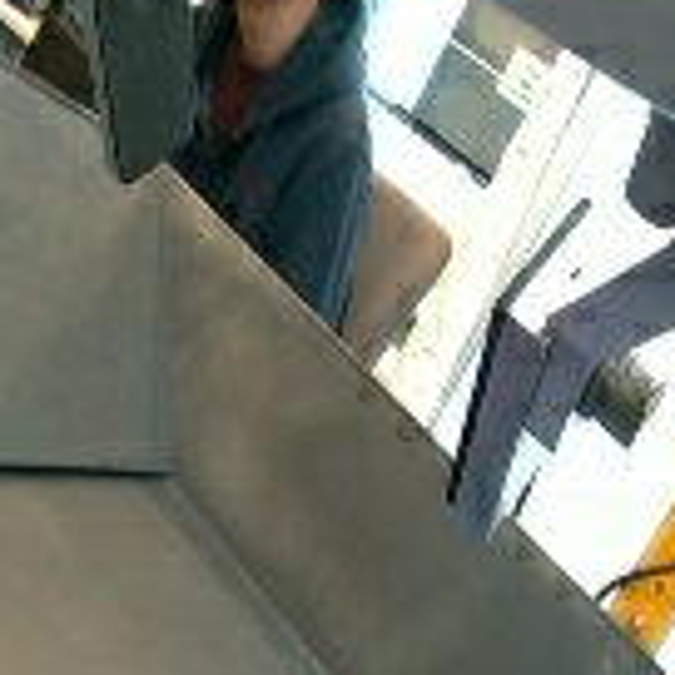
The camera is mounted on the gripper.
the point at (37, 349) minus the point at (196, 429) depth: -122mm
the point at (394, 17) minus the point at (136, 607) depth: 3204mm
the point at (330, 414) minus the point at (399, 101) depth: -2986mm
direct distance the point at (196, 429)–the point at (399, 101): 3099mm
